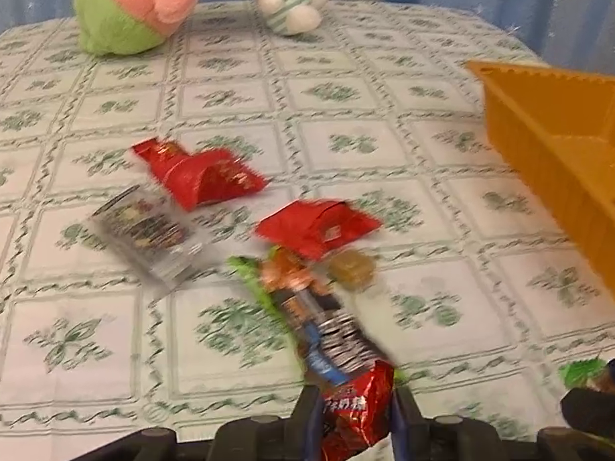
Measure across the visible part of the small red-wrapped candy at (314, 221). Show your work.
Physical span ≈ 3.4 cm
Opposite edges: (303, 200), (330, 250)
Span in pixels = √((330 - 303)² + (250 - 200)²) = 57 px
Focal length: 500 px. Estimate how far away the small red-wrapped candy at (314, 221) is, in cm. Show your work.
Depth = focal length × physical span / span in pixels = 500 × 3.4 / 57 = 29.8 cm
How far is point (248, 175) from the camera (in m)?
0.328
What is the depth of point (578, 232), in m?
0.329
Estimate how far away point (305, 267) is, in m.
0.270
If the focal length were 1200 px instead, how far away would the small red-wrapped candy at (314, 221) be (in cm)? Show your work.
Depth = focal length × physical span / span in pixels = 1200 × 3.4 / 57 = 71.6 cm
